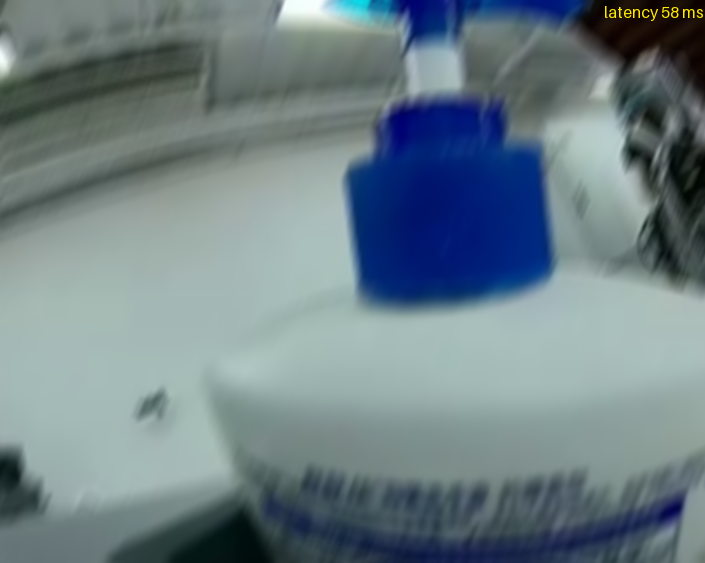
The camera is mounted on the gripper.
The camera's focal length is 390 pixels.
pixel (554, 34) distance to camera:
9.3 feet
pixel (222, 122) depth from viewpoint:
8.4 feet
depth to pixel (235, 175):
9.9 feet
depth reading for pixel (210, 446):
8.3 feet
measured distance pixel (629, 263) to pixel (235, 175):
13.9 feet
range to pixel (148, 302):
8.7 feet
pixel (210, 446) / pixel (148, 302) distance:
3.3 feet
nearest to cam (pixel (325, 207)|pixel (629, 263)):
pixel (325, 207)
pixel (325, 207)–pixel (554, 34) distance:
8.3 feet
